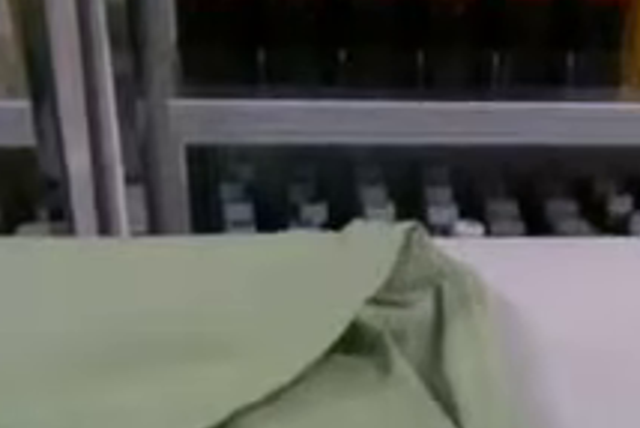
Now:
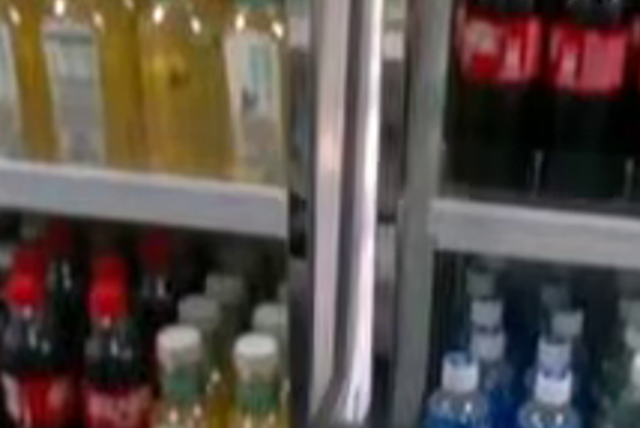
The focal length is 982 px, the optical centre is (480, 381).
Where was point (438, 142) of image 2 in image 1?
[169, 47]
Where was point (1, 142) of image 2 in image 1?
out of view
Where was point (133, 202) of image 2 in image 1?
out of view
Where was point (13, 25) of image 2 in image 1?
out of view
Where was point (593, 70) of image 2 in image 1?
out of view
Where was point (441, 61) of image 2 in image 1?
out of view
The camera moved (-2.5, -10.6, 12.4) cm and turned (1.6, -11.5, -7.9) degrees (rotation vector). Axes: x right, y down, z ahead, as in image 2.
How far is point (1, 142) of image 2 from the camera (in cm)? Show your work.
In image 1: out of view, so can't triangulate
Estimated depth ≈ 81.3 cm
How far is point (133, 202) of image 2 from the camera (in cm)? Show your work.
In image 1: out of view, so can't triangulate
Estimated depth ≈ 80.2 cm
